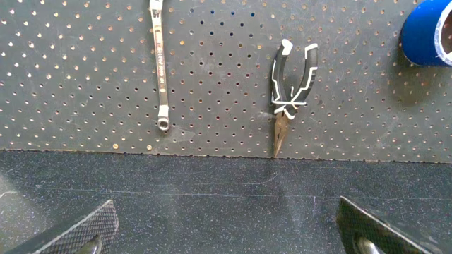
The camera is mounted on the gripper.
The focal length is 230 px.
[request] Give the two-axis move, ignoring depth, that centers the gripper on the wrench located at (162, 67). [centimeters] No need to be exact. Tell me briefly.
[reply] Shift it 9 centimetres left and 1 centimetre up.
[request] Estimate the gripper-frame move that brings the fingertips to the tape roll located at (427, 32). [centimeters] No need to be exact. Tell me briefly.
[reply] Move 23 centimetres right, 6 centimetres up and 24 centimetres forward.
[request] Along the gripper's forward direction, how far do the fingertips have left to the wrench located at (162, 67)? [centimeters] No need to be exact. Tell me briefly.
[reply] 23 centimetres ahead.
